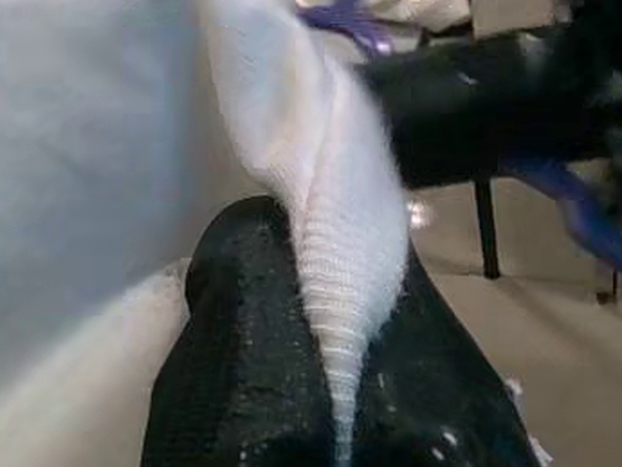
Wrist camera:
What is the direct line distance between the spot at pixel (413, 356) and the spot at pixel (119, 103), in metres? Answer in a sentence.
distance from the spot at pixel (413, 356) to the spot at pixel (119, 103) is roughly 0.054 metres
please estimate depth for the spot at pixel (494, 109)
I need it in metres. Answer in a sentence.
The spot at pixel (494, 109) is at a depth of 0.171 metres.
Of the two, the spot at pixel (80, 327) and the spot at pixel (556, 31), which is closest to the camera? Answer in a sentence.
In this photo, of the spot at pixel (80, 327) and the spot at pixel (556, 31), the one closer to the camera is the spot at pixel (80, 327).
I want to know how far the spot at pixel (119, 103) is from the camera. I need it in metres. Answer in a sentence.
The camera is separated from the spot at pixel (119, 103) by 0.095 metres.
